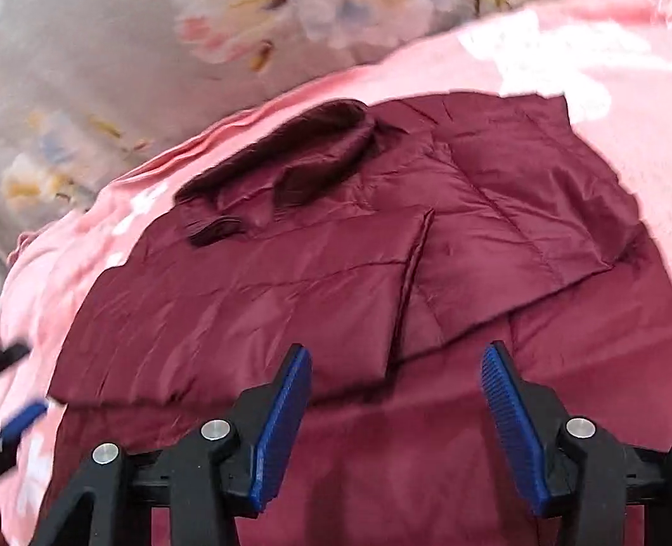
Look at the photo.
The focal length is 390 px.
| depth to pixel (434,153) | 24.6 cm |
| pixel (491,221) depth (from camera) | 19.3 cm |
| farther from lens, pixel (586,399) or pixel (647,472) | Pixel (586,399) |
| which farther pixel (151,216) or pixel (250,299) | Pixel (151,216) |
